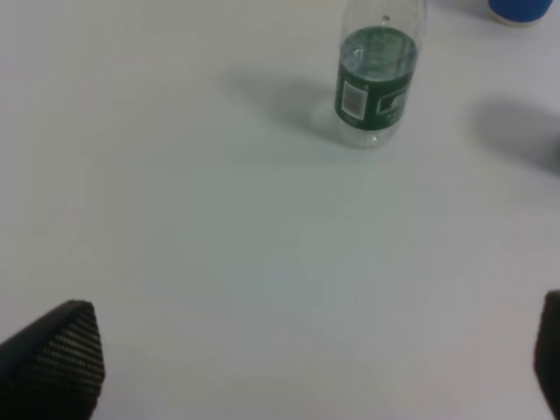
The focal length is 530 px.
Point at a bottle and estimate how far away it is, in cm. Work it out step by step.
Position in the image: (381, 30)
Edge pixels: (338, 68), (411, 76)
Size in the image = √((411 - 338)² + (76 - 68)²) = 73 px
Actual size ≈ 5.4 cm
Distance from the camera = focal length · actual size / size in the image = 530 · 5.4 / 73 = 39.2 cm
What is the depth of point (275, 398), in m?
0.317
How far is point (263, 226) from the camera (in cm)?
39.3
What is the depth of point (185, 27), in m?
0.532
